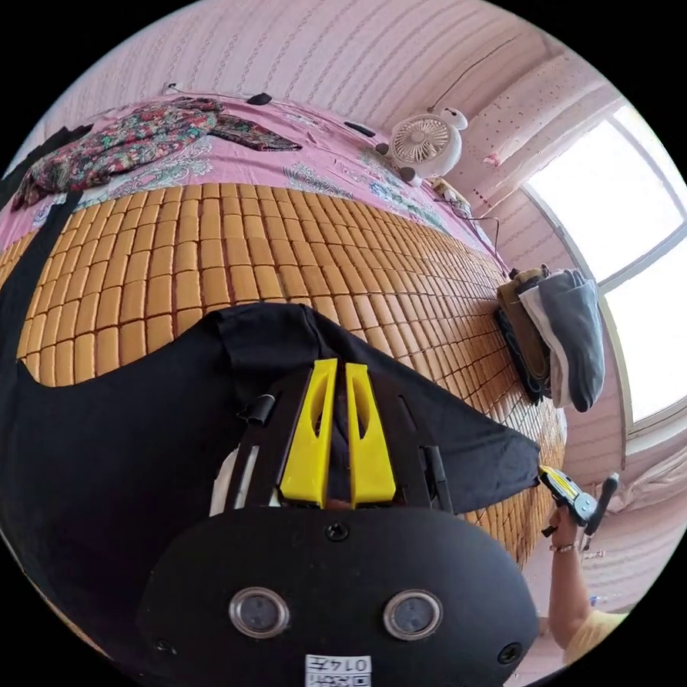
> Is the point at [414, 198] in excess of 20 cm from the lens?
yes
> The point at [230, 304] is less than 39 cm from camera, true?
yes
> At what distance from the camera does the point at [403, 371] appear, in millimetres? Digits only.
211
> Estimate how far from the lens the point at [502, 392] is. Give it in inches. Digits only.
12.5
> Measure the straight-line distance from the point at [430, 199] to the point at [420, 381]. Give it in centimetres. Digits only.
66.8
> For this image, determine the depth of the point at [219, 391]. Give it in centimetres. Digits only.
13.7
